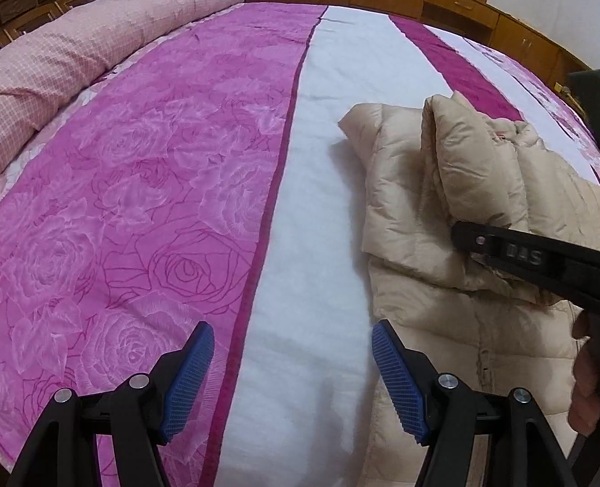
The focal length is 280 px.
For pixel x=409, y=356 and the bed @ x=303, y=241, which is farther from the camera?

the bed @ x=303, y=241

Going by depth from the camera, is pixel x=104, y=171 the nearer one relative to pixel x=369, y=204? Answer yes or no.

No.

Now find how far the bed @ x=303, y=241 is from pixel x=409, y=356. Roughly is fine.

Roughly 14 cm in a straight line.

